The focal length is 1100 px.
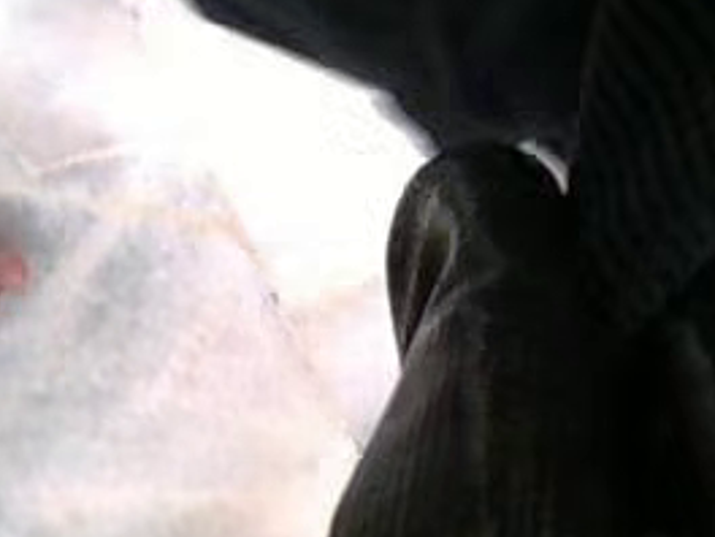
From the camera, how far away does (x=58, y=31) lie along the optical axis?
664 mm

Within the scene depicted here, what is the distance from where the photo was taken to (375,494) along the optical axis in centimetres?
6.2

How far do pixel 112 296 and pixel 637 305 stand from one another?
697 millimetres

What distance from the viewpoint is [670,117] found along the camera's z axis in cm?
6.6

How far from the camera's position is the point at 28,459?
79.2 cm

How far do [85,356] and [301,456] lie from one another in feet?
0.60

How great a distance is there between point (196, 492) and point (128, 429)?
0.08m

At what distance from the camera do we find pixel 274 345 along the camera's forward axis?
2.576ft

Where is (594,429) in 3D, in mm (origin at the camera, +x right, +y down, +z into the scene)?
(14, 9, 62)

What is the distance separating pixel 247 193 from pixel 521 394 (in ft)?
2.21

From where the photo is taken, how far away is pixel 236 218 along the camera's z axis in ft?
2.41

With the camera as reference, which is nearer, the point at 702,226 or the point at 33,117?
the point at 702,226

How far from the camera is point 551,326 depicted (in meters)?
0.07

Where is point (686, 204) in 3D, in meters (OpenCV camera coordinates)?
(0.021, -0.004, 0.067)

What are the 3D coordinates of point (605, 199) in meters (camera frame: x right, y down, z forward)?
(0.017, -0.005, 0.072)

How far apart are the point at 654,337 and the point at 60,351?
0.72m

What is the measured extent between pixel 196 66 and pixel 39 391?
0.836 ft

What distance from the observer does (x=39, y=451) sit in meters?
0.79

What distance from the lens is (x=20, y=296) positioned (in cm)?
73.6
